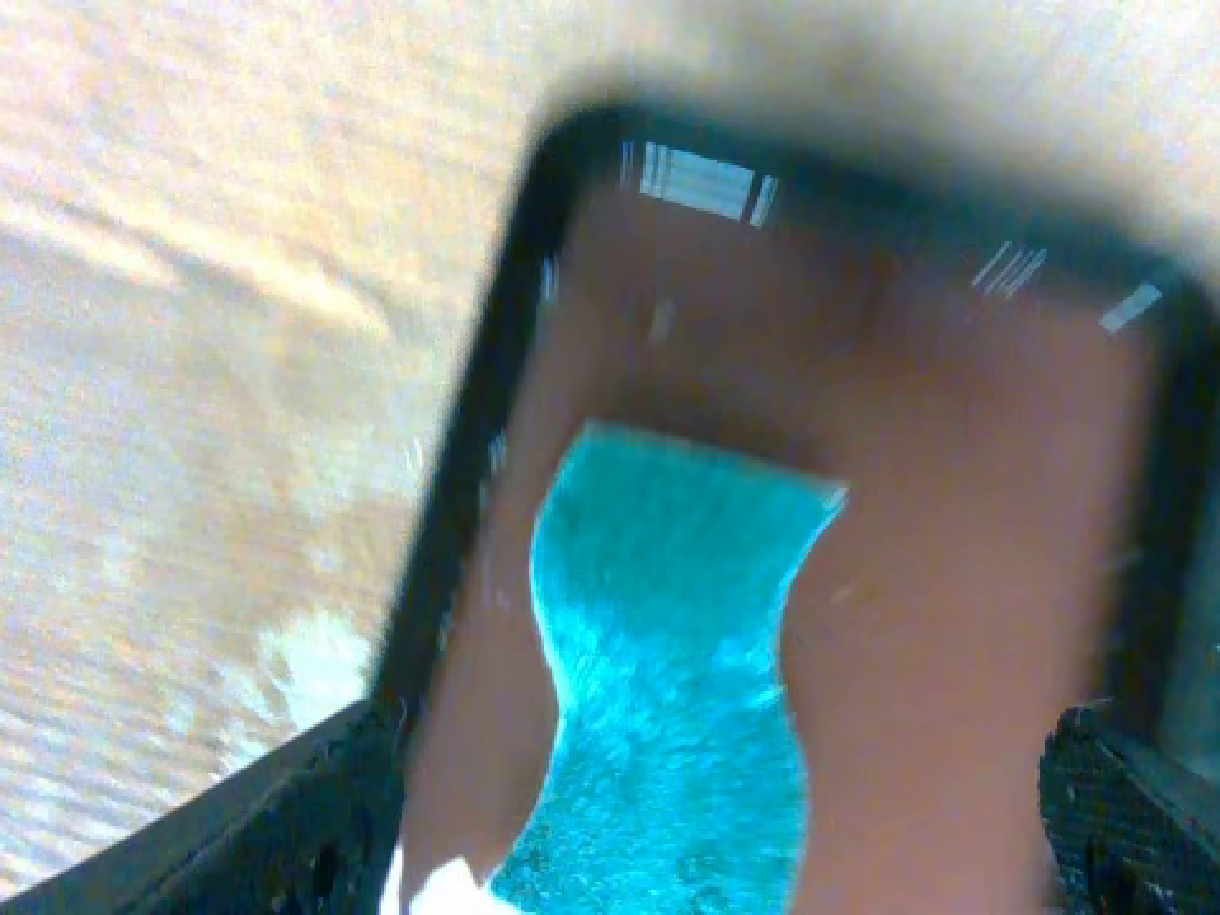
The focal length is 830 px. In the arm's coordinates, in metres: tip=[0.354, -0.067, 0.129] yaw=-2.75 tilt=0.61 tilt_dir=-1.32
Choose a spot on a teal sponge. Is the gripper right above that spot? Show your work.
Teal sponge: pixel (664, 634)
Going straight down, the gripper lands at: (672, 659)
Offset right in the picture ≈ -0.002 m
Offset up in the picture ≈ 0.006 m
Picture right, in the arm's axes = (cos(yaw), sin(yaw)) = (cos(-2.75), sin(-2.75)) = (-0.924, -0.382)
Picture up, in the arm's axes = (-sin(yaw), cos(yaw)) = (0.382, -0.924)
Move = offset right × picture right + offset up × picture up = -0.002 × (-0.924, -0.382) + 0.006 × (0.382, -0.924) = (0.004, -0.005) m
Goal = tip + move = (0.354, -0.067) + (0.004, -0.005) = (0.358, -0.072) m
Length of the move = √(0.004² + (-0.005)²) = 0.006 m
Lined up (within 0.02 m)? 0.006 < 0.02, so yes
